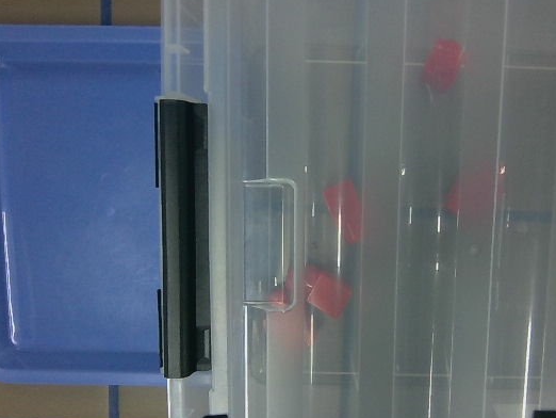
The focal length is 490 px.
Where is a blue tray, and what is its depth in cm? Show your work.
Pixel: (77, 87)
Edge pixels: (79, 27), (79, 383)
Span in the image = 383 - 27 = 356 px
Actual span ≈ 32.6 cm
Depth = focal length · actual span / span in the image = 490 · 32.6 / 356 = 44.9 cm
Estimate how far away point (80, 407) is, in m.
0.50
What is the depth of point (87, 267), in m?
0.48
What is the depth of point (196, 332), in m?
0.30
